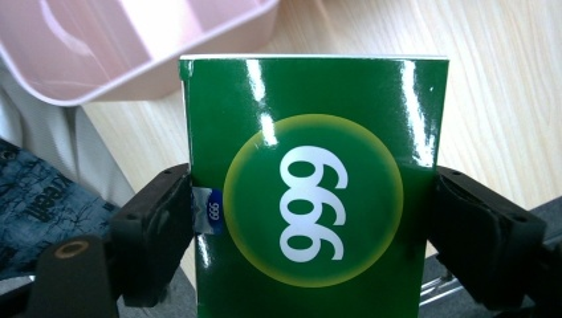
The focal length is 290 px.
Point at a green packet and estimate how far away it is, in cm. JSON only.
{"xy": [314, 127], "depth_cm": 8.1}
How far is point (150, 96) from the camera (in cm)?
25.0
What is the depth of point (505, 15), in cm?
28.2
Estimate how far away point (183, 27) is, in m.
0.269
